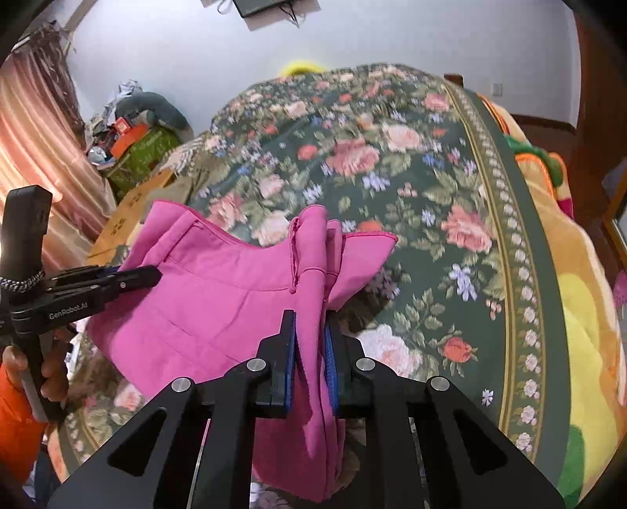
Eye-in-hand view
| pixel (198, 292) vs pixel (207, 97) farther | Pixel (207, 97). |
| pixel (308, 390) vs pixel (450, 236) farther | Pixel (450, 236). |
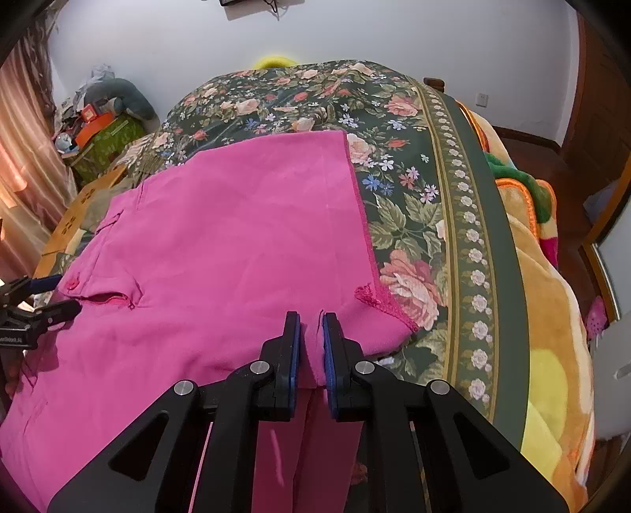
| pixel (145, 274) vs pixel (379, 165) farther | Pixel (379, 165). |
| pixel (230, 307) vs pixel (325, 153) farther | Pixel (325, 153). |
